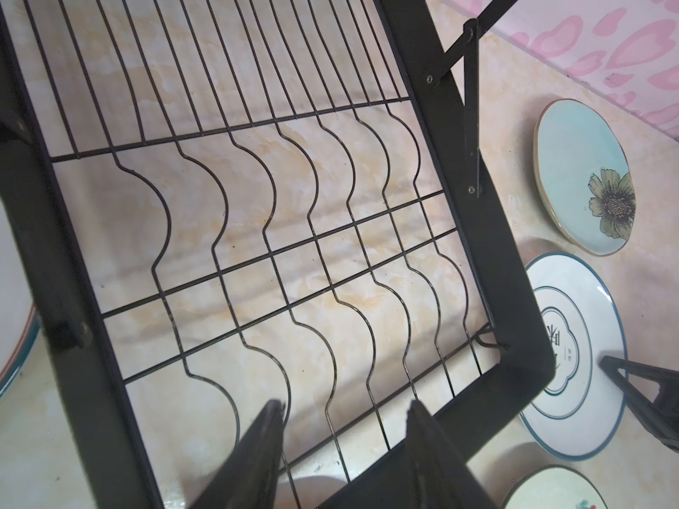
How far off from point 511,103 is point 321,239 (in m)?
0.323

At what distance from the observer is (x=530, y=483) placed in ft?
0.915

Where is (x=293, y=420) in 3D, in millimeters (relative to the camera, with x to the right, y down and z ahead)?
(-34, 115, 211)

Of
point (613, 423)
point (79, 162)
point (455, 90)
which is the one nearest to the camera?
point (79, 162)

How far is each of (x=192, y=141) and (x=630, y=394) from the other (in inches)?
19.49

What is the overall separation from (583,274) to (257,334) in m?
0.395

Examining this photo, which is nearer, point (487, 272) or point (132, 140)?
point (132, 140)

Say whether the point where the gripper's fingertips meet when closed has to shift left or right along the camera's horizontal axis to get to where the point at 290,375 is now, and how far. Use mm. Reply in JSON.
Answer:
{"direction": "left", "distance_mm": 38}

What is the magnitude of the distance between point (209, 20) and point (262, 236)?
162mm

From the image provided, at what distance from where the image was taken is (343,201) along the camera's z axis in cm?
24.0

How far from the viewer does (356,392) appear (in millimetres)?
228

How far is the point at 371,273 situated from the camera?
0.789 feet

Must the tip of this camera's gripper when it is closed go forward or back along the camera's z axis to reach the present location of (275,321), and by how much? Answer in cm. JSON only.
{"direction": "forward", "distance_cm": 11.5}

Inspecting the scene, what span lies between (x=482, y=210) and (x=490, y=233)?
0.020 m

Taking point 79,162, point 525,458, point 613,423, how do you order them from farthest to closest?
point 613,423, point 525,458, point 79,162

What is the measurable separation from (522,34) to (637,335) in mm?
435

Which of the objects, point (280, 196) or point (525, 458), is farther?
point (525, 458)

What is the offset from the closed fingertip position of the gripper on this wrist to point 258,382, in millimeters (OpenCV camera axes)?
(-59, 36, 109)

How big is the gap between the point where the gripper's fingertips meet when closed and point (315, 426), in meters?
0.141

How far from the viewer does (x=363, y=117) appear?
26.1 centimetres

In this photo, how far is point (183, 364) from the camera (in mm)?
189

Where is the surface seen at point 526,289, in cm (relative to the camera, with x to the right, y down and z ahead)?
(15.7, 2.7, 23.5)

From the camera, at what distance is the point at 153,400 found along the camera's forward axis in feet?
0.605

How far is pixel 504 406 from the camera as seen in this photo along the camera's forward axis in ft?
0.733

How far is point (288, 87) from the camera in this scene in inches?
9.27

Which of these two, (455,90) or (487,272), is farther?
(487,272)

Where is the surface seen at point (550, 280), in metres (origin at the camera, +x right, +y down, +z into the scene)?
(0.257, 0.029, 0.342)
